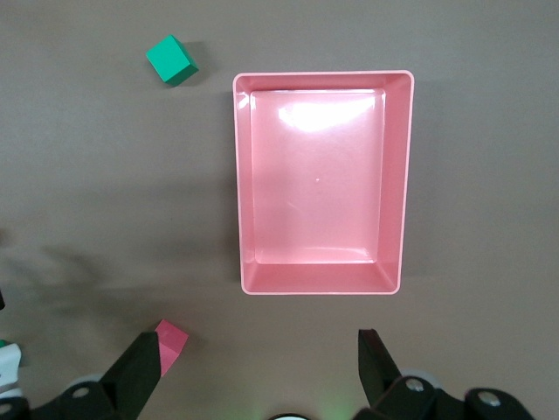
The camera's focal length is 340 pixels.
(1) How wide is the green cube near (172, 59) where the fingers would close on it?
a. 5.6 cm
b. 9.2 cm
c. 24.9 cm
d. 15.1 cm
Solution: a
(2) Out of the pink cube near (168, 342) and the tray near (402, 184), which is closer in?
a. the pink cube
b. the tray
Solution: b
(3) Say the depth of the green cube near (172, 59).
a. 49.3 cm
b. 34.9 cm
c. 69.5 cm
Solution: a
